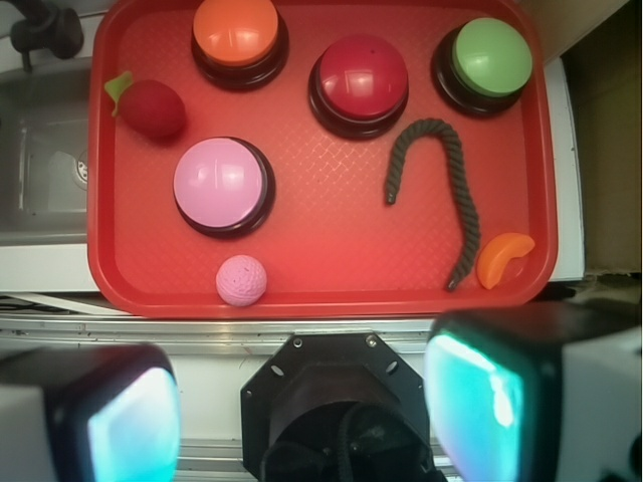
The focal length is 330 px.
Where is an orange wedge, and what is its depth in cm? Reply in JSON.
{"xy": [502, 257], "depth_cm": 28.8}
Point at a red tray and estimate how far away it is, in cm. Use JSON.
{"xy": [302, 291], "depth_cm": 29.3}
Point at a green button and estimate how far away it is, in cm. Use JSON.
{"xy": [491, 56], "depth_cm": 26.7}
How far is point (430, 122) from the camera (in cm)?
29.2
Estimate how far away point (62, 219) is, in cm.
30.5
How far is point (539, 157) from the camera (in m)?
0.29
